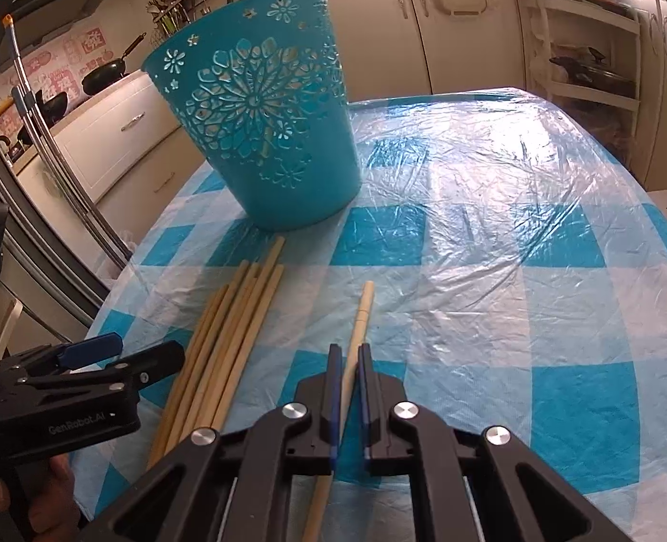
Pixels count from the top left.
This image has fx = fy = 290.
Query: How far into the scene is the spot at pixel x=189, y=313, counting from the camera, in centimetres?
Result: 19.0 centimetres
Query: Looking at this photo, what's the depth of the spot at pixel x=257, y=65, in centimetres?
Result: 12.1 centimetres
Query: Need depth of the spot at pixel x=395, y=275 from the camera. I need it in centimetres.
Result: 15.6 centimetres
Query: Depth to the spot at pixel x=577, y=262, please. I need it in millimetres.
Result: 118 millimetres
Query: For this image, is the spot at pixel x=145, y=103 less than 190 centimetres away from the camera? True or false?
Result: true
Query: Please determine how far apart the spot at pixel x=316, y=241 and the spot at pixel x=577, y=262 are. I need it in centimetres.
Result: 16.4 centimetres
